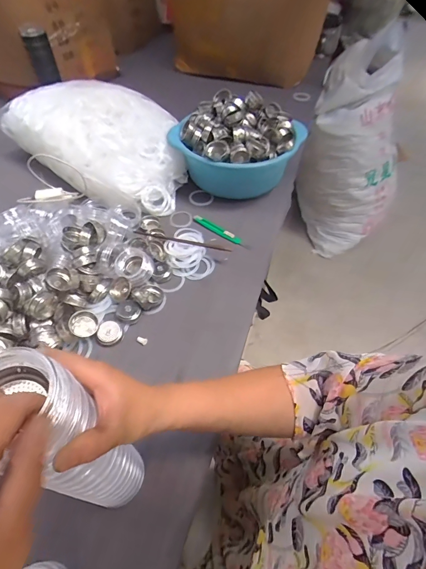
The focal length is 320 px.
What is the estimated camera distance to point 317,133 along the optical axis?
126.0 centimetres

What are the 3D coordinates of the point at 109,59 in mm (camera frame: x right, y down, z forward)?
(-386, -837, 1190)

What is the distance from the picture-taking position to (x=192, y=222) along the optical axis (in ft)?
2.351

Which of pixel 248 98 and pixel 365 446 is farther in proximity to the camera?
pixel 248 98

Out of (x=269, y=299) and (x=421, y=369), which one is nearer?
(x=421, y=369)

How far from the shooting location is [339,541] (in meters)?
0.257

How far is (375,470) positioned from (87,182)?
2.310ft

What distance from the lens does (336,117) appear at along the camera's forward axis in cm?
119.8

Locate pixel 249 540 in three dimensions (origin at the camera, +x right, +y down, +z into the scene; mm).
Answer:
(56, 388, 485)

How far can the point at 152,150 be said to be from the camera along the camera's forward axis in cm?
71.8

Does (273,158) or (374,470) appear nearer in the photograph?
(374,470)

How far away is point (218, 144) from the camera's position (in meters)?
0.670

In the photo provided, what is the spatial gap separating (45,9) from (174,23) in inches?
29.75

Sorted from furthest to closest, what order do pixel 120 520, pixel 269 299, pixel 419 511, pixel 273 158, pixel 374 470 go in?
pixel 269 299 → pixel 273 158 → pixel 120 520 → pixel 374 470 → pixel 419 511

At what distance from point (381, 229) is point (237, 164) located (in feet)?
4.087

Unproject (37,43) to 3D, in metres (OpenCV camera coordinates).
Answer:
(-0.471, -0.646, 0.859)

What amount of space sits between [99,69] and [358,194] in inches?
45.59

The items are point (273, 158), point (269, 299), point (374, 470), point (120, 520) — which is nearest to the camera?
point (374, 470)

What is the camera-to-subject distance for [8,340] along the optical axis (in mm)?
477

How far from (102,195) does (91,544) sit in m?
0.611

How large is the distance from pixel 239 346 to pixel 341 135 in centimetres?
107.4

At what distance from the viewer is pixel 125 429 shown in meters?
0.241

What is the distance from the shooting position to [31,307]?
1.573ft
